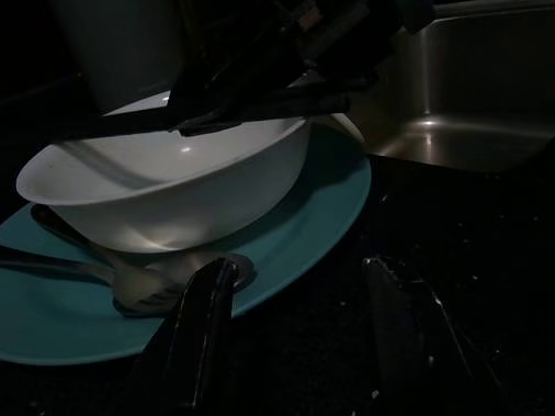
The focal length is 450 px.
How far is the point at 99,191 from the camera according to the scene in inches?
9.66

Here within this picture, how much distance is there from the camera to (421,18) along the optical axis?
14.1 cm

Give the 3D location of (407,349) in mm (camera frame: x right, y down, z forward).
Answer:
(24, 26, 80)

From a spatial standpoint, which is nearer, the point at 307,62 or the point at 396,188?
the point at 307,62

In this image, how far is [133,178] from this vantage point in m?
0.264

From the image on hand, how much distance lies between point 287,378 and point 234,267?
6.1cm

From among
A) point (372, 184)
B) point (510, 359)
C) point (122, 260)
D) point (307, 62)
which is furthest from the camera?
point (372, 184)

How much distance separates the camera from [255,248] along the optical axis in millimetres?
201

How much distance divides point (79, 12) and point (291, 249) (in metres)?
0.350

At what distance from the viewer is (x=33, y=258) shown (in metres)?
0.213

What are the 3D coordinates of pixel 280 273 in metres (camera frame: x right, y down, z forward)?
(0.001, 0.024, 0.165)

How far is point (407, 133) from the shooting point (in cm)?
63.0

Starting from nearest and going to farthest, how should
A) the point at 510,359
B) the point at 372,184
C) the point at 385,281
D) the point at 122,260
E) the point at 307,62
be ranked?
the point at 385,281, the point at 510,359, the point at 307,62, the point at 122,260, the point at 372,184

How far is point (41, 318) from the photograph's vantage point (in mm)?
179

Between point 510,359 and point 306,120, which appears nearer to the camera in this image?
point 510,359

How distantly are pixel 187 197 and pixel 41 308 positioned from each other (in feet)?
0.282

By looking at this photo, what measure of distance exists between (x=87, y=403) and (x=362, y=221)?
0.453ft

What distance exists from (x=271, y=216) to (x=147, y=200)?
0.230ft

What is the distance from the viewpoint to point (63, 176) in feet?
0.760

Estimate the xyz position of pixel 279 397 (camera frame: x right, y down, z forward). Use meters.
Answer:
(0.001, 0.059, 0.137)

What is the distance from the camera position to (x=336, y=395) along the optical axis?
5.27 inches

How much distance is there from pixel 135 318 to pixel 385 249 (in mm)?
107
